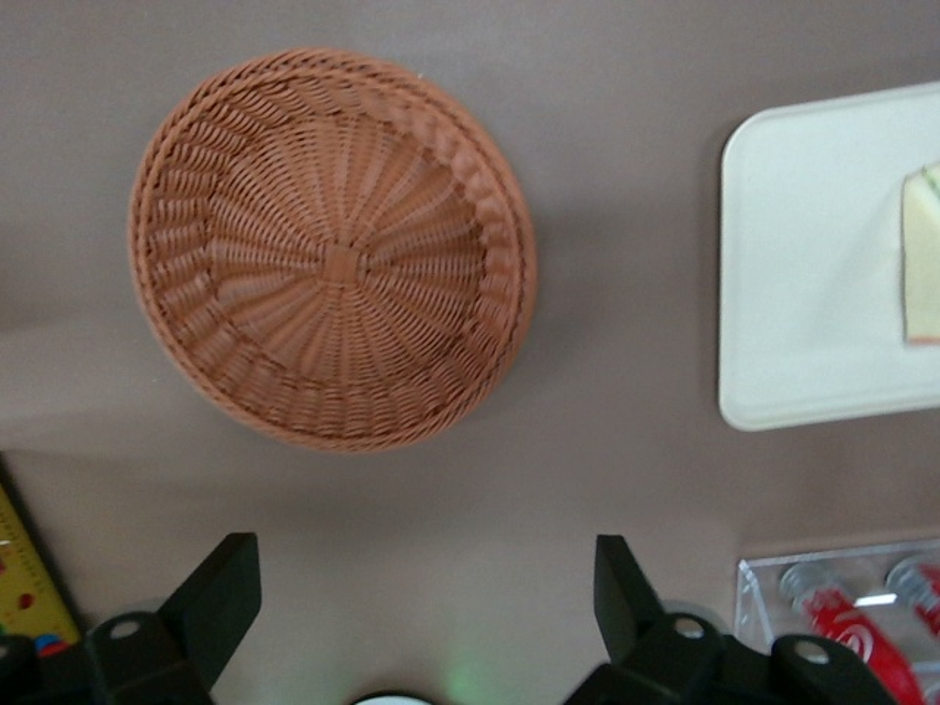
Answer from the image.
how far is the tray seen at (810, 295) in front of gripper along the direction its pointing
around 12.6 in

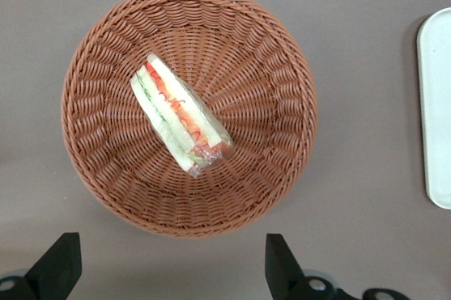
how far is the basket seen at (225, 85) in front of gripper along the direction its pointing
around 9.3 in

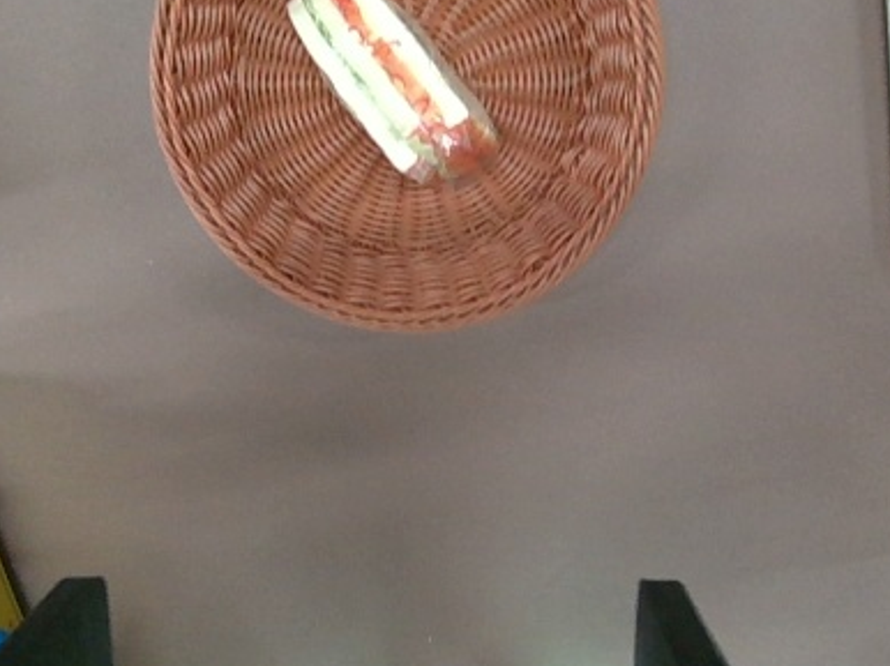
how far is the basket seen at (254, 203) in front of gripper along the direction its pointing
around 16.1 in

